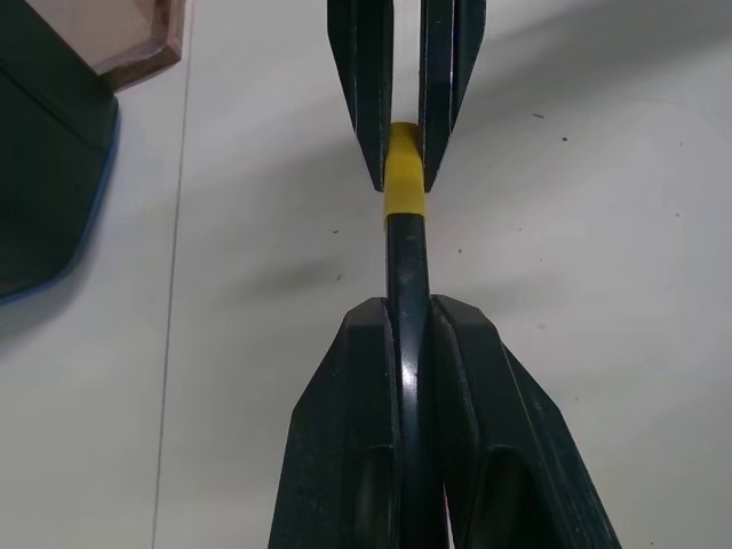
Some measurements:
spatial distance the marker at (406, 276) to the point at (408, 195) (mm):
23
camera depth of the marker at (406, 276) (mm):
97
camera range to the point at (10, 308) (mm):
302
range to the point at (158, 222) (mm):
284
the point at (509, 269) camera distance (mm):
190
camera-to-point at (353, 365) distance (mm):
71
